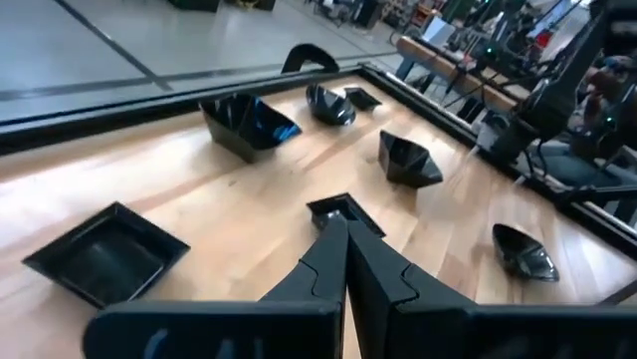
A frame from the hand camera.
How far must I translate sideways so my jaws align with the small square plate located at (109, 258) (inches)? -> 5.5 inches left.
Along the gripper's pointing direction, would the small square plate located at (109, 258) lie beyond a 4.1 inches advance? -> no
